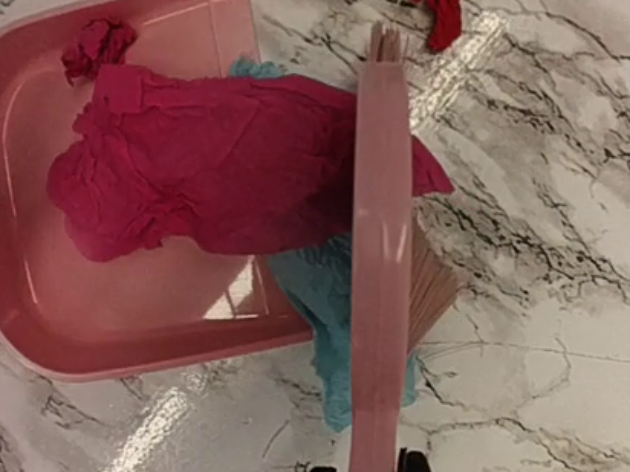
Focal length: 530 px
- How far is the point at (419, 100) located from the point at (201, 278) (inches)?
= 4.3
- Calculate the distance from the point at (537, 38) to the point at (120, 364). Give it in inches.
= 8.1
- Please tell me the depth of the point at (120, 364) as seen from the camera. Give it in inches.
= 7.3
